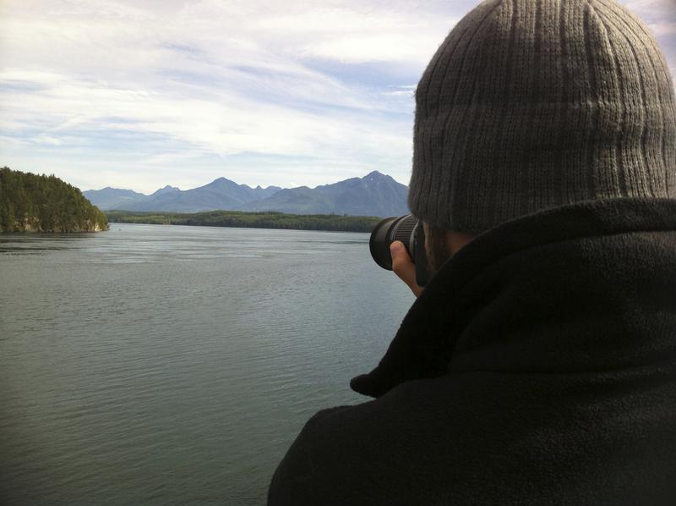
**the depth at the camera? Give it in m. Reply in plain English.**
The camera is separated from the camera by 1.25 meters.

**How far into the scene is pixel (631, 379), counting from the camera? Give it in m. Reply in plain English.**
The distance between the camera and pixel (631, 379) comes out to 1.23 meters.

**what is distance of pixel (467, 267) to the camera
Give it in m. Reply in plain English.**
The camera sees pixel (467, 267) at a depth of 1.23 meters.

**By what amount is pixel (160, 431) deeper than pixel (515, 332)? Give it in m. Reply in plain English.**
The depth offset of pixel (160, 431) relative to pixel (515, 332) is 0.29 meters.

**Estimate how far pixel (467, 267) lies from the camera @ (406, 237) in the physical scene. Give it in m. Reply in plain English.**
The camera @ (406, 237) and pixel (467, 267) are 0.10 meters apart.

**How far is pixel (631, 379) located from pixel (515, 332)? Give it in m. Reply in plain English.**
Straight-line distance, pixel (631, 379) to pixel (515, 332): 0.18 meters.

